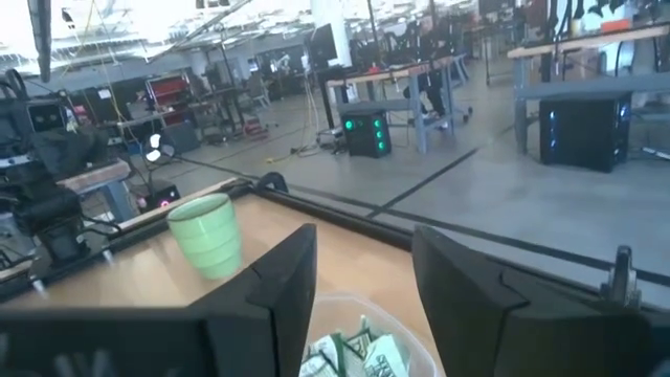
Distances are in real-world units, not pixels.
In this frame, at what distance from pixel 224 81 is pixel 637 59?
4554 mm

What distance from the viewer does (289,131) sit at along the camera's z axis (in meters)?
5.146

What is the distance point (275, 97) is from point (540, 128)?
3.548 meters

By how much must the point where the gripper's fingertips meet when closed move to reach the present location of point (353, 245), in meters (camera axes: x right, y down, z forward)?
(0.017, 0.064, 0.377)

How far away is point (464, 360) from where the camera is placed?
0.075 metres

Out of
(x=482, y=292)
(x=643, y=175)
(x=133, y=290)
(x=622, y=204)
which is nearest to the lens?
(x=482, y=292)

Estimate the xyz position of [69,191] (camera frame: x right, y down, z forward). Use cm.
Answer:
(-46.7, 0.6, 59.4)

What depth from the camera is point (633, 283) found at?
0.279m

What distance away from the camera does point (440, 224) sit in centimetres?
220.6

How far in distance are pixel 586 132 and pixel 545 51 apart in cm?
69.7

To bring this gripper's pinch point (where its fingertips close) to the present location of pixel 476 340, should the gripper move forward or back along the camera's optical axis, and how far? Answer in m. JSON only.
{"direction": "back", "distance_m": 0.039}

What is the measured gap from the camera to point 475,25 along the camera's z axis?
13.015 ft

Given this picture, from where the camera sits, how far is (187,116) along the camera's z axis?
4943 mm

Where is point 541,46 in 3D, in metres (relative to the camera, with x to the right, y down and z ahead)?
(1.547, -1.051, 2.510)

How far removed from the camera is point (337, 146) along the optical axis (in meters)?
4.438

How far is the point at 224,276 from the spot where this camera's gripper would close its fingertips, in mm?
424

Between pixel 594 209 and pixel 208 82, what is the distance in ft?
15.490

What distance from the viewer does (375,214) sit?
8.430 feet

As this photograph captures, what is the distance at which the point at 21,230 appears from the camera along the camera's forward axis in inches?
22.54

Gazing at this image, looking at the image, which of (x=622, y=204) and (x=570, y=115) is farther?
(x=570, y=115)

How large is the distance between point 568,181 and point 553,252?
2.887 ft

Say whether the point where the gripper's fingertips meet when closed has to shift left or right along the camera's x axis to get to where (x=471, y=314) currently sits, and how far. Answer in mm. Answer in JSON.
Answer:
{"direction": "right", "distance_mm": 18}

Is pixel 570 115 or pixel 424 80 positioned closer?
pixel 570 115

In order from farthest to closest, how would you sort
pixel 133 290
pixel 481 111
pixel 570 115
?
pixel 481 111 → pixel 570 115 → pixel 133 290

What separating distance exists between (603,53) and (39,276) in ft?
11.427

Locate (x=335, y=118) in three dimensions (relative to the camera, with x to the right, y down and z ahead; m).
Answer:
(0.019, -0.932, 4.610)

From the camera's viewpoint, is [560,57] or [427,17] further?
[427,17]
